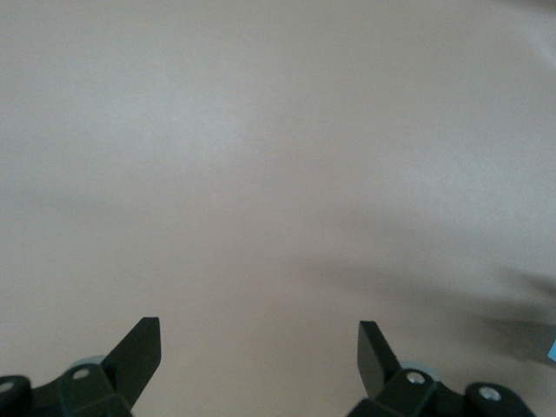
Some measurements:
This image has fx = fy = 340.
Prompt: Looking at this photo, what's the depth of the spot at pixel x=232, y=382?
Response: Somewhere near 57.7 cm.

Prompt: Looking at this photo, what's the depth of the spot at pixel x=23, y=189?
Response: Somewhere near 53.8 cm.

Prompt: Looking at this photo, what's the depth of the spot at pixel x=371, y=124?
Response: Somewhere near 51.7 cm.

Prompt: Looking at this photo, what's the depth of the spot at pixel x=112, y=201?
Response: Somewhere near 53.8 cm.

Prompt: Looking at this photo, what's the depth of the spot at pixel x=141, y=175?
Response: Somewhere near 53.2 cm.

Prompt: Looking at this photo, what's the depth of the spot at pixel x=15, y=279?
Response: Somewhere near 55.8 cm.

